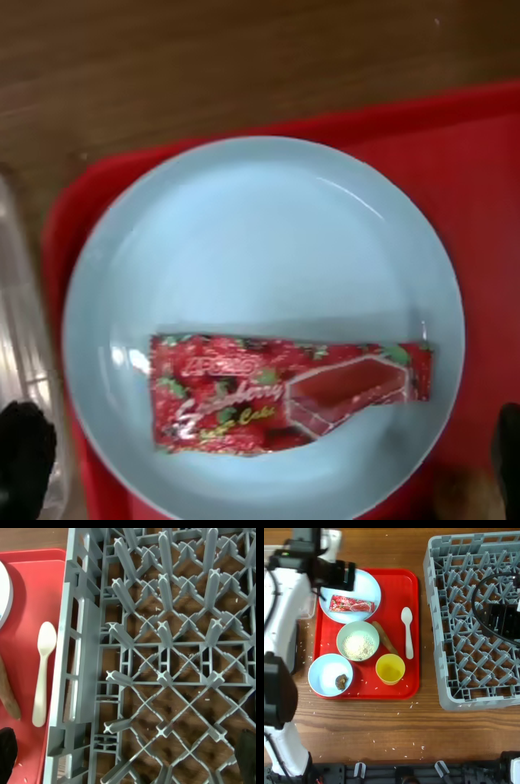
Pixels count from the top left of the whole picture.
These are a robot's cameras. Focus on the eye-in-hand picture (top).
- forward TCP travel left to the pale blue plate at pixel (272, 238) (mm): 150
- forward TCP travel left to the red snack wrapper at pixel (293, 390) (mm): 110
- forward TCP travel left to the red serving tray at pixel (510, 173) (mm): 179
